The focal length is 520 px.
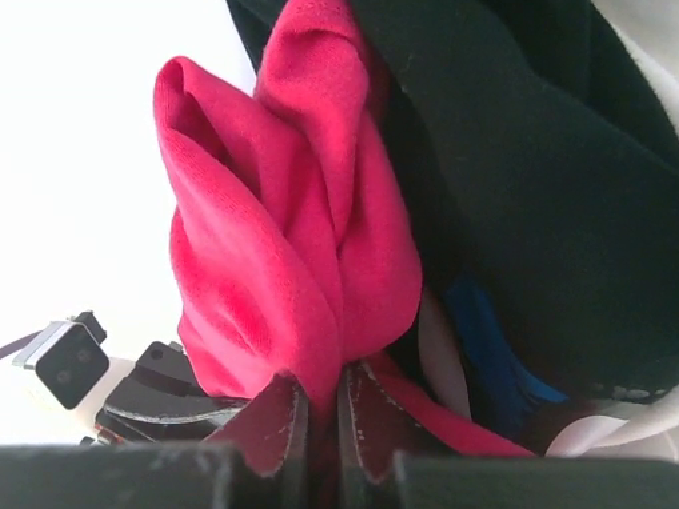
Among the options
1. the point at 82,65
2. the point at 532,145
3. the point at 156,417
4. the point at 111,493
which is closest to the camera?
the point at 111,493

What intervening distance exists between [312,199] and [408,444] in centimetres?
5.6

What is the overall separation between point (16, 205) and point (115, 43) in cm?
21.0

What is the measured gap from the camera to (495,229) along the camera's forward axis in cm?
10.6

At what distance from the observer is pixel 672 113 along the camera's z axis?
11.6 centimetres

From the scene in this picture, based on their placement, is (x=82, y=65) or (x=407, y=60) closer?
(x=407, y=60)

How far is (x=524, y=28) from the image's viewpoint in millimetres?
109

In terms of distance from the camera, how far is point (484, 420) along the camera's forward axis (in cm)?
16.2

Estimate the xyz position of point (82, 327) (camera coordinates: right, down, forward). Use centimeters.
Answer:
(-16.2, 4.6, 32.2)

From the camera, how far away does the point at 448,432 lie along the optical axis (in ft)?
0.365

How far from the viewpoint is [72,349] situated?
0.315 metres

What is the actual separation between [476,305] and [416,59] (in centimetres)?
7.1

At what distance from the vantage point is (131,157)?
0.597 m

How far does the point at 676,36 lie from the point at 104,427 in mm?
315

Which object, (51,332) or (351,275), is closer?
(351,275)

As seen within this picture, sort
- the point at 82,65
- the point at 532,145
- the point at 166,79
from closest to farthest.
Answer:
1. the point at 532,145
2. the point at 166,79
3. the point at 82,65

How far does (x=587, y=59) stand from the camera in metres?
0.109

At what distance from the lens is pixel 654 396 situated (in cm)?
11.1

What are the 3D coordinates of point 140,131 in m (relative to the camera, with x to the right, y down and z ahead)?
(-0.223, -0.138, 0.587)

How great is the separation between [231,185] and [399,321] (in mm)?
49

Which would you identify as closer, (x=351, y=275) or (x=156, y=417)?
(x=351, y=275)

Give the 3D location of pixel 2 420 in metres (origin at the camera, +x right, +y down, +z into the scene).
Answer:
(-0.458, 0.225, 0.681)

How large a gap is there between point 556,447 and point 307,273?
0.084m
